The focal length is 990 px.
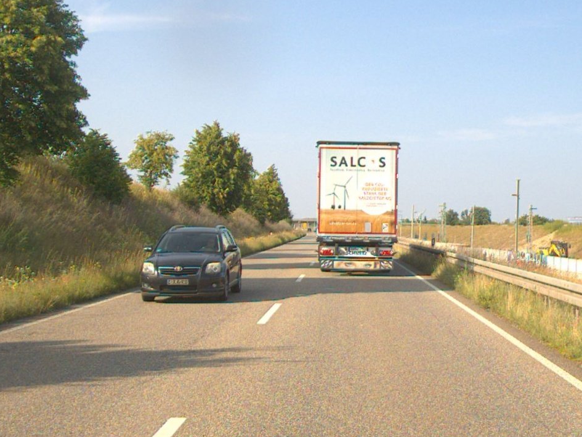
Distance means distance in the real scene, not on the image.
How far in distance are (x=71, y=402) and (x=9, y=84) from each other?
2621 cm

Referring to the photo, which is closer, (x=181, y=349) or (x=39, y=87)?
(x=181, y=349)

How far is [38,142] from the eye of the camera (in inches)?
1351

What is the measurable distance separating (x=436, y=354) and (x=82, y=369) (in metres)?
4.21

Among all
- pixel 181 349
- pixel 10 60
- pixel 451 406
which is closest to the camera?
pixel 451 406

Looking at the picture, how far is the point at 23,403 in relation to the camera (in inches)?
353

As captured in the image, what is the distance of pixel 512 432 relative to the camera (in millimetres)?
7458

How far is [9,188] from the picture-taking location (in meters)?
34.5

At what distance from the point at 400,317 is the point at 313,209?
44.5 ft

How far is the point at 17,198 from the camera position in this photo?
3488 centimetres

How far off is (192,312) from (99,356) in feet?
20.2

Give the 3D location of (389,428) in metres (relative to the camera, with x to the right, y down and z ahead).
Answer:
(0.77, 1.57, 7.73)

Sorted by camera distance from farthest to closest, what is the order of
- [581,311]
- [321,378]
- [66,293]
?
[66,293], [581,311], [321,378]

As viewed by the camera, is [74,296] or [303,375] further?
[74,296]

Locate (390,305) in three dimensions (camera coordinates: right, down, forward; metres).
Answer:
(1.98, 1.64, 19.65)

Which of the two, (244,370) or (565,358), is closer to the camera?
(244,370)

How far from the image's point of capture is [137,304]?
20261 mm

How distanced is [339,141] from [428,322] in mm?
14786

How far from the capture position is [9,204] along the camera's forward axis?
1178 inches

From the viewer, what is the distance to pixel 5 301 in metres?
16.9

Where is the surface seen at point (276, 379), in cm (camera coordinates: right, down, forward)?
(-14, 158, 1026)

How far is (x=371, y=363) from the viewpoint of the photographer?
11.3 m

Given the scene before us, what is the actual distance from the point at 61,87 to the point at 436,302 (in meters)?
18.3
